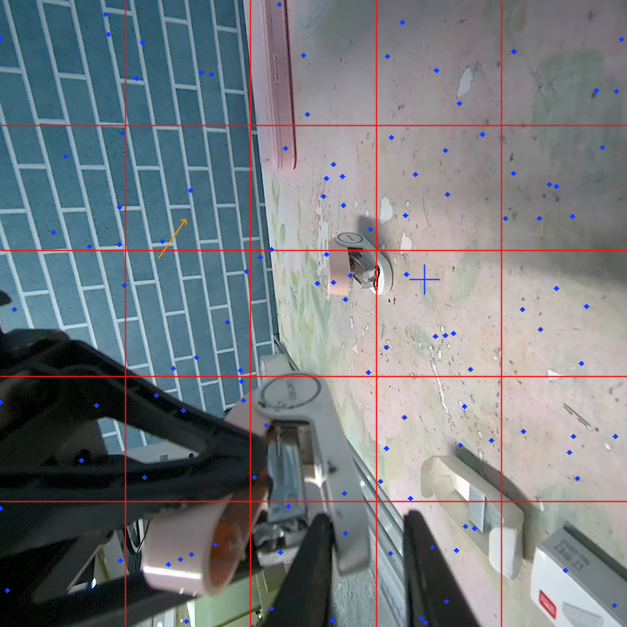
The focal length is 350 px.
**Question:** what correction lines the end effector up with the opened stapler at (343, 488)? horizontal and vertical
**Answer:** Left by 0.4 cm, up by 1.5 cm.

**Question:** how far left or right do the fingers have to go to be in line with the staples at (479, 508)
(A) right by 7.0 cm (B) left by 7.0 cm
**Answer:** A

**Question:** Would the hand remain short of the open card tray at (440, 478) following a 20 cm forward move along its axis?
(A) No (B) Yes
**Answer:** A

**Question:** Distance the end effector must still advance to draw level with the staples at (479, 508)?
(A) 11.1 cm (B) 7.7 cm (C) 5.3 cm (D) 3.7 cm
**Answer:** B

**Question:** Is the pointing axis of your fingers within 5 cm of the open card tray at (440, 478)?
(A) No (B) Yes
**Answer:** A

